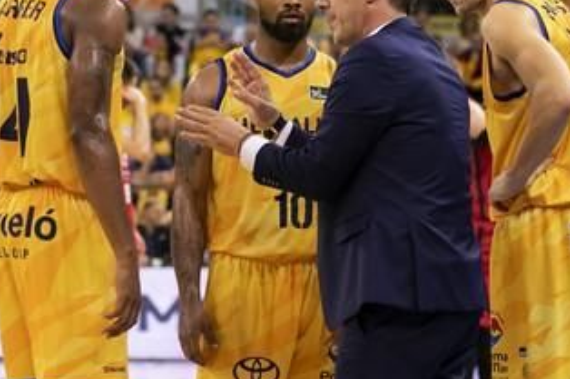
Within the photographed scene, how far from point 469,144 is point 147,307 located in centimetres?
1257

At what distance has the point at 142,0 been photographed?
22029mm

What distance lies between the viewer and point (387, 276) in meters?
5.09

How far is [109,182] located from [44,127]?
279mm

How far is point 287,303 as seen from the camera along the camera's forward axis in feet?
19.7

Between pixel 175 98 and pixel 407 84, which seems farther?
pixel 175 98

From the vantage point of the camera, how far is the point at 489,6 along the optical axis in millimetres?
5845

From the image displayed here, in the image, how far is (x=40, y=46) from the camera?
17.9ft

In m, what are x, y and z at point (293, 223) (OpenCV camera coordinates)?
(0.03, 0.11, 6.03)

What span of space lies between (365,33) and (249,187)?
0.87 meters

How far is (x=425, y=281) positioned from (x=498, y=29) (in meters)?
0.96

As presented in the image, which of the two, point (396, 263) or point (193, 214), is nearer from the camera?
point (396, 263)

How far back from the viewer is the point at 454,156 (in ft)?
17.2

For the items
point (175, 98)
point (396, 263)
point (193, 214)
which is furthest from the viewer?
point (175, 98)

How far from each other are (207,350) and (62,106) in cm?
104

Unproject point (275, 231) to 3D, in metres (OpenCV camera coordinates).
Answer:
(-0.03, 0.13, 6.03)

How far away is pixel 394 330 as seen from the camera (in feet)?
16.9

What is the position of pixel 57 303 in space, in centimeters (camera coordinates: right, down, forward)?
(-65, 33, 538)

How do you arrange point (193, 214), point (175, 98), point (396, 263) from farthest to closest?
point (175, 98)
point (193, 214)
point (396, 263)

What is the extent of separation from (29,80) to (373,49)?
1.03 meters

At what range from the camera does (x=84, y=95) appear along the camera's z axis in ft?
17.5

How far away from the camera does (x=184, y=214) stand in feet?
19.9
